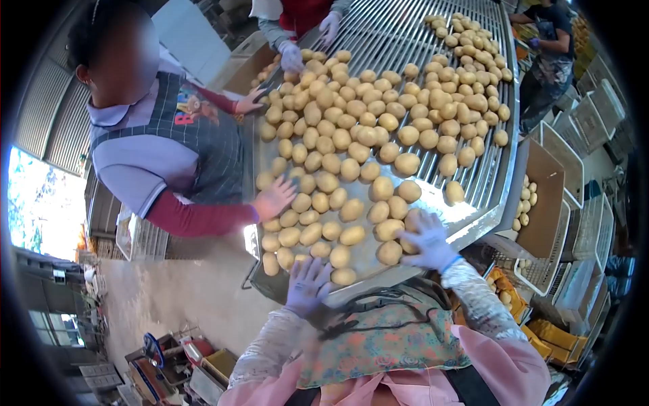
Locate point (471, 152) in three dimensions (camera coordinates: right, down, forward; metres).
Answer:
(0.439, -0.134, 0.502)

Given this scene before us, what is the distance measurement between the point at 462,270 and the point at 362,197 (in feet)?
1.165

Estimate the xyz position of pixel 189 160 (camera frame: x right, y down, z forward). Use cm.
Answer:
(-34.5, -9.4, 44.5)

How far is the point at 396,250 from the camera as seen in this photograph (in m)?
0.524

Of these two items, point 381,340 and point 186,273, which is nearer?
point 381,340

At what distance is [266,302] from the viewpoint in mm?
1331

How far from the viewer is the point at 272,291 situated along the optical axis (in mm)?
761

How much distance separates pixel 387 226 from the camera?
1.794 ft

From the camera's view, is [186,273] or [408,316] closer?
[408,316]

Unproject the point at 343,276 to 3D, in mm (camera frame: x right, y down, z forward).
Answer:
(56, 226, 568)

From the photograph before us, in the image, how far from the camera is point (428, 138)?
1.828 ft

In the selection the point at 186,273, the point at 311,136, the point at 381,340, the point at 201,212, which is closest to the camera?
the point at 381,340

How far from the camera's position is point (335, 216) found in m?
0.648

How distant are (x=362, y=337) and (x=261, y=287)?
605 millimetres

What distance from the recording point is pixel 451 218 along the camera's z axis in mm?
539

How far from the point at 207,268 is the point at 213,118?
53.34 inches

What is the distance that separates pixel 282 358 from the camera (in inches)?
13.85

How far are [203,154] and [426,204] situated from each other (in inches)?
25.60

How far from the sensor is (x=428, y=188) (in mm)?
583

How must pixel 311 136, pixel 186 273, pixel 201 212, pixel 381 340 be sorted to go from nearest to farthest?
pixel 381 340 < pixel 201 212 < pixel 311 136 < pixel 186 273

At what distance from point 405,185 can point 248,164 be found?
1.725 feet

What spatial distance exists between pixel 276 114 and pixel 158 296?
2.281 m
